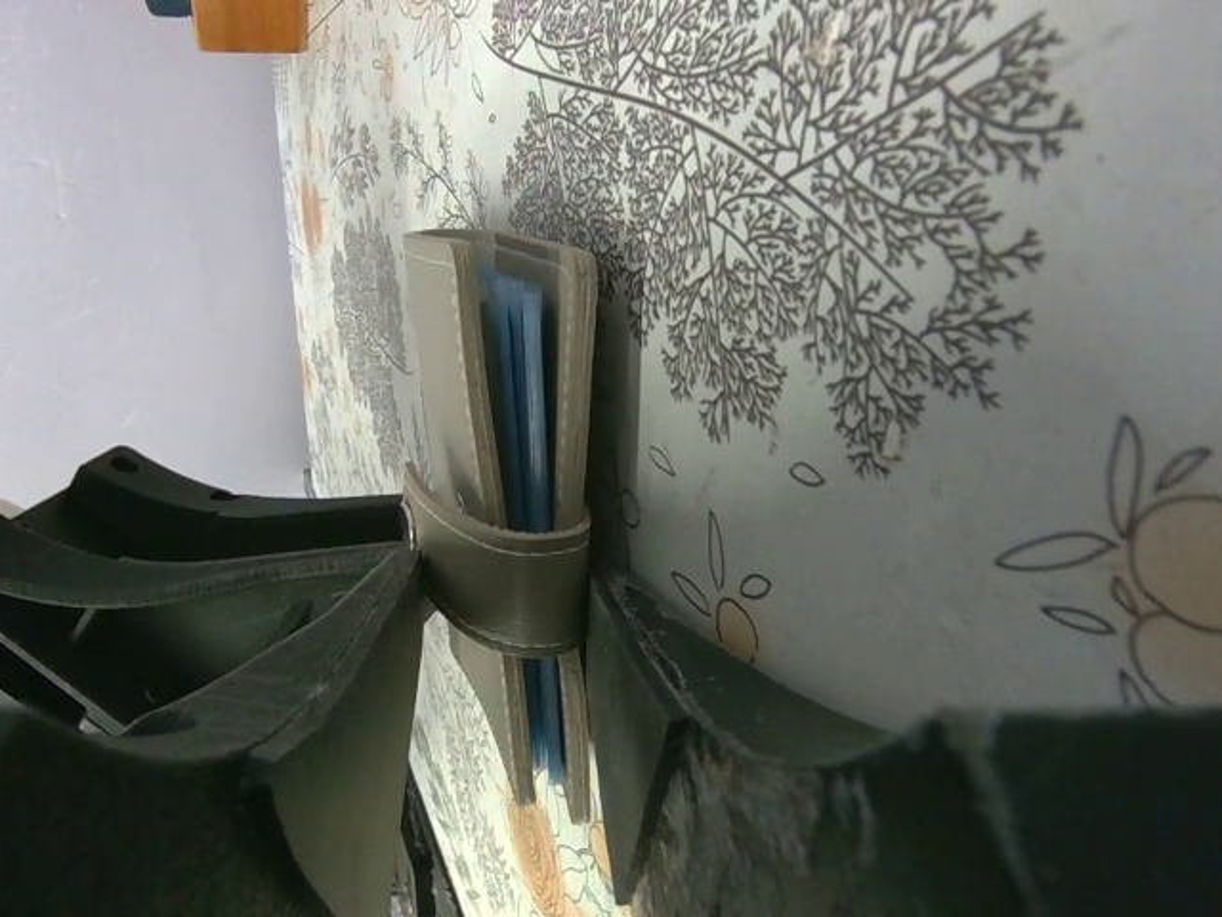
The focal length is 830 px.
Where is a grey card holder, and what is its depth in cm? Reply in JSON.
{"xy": [508, 574], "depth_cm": 13.2}
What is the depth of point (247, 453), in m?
0.684
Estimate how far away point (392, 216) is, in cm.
26.6
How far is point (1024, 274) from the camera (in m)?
0.065
